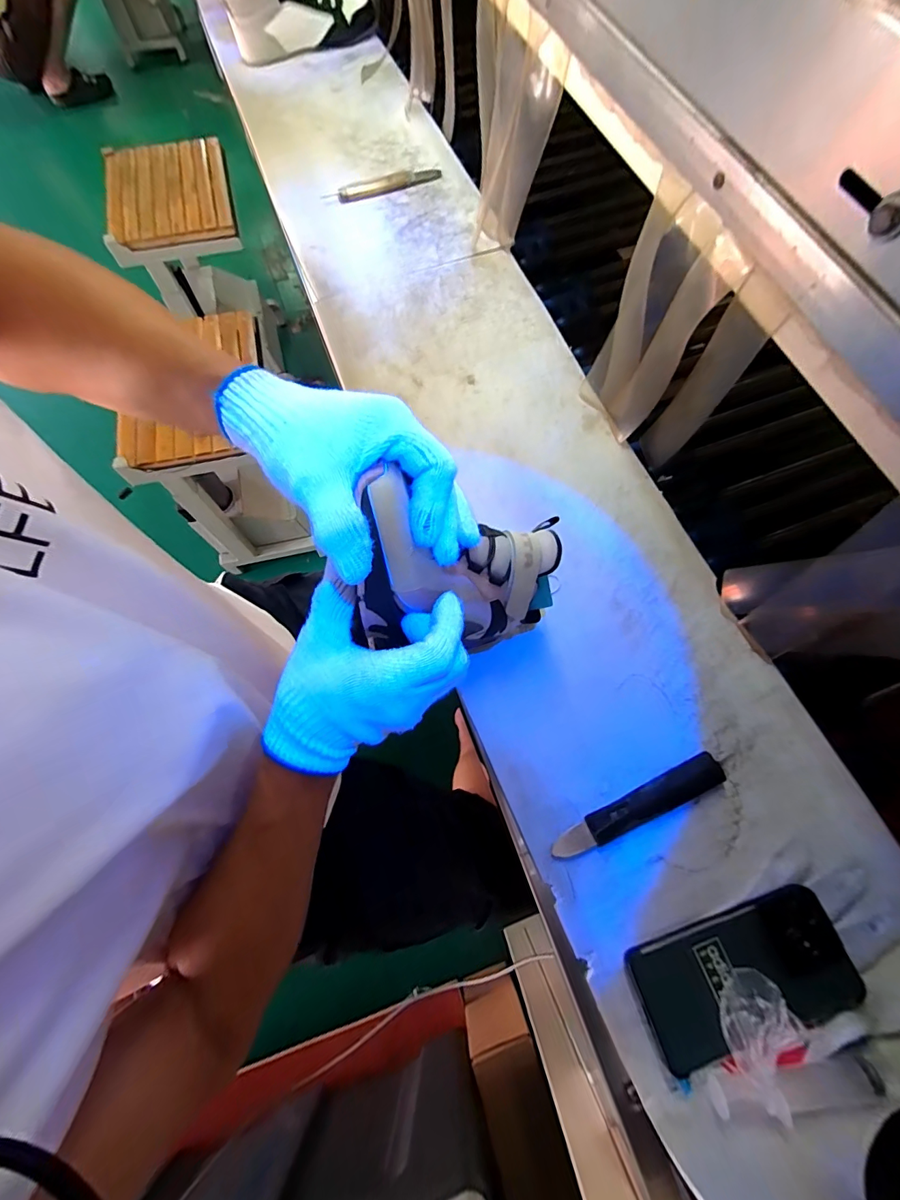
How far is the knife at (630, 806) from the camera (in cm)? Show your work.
Opposite edges: (552, 855), (721, 765)
True span across the line of sight ≈ 16.9 cm
Apparent span = √((721 - 552)² + (855 - 765)²) = 191 px
Focal length ≈ 440 px
Depth = focal length × true span / apparent span = 440 × 16.9 / 191 = 38.9 cm
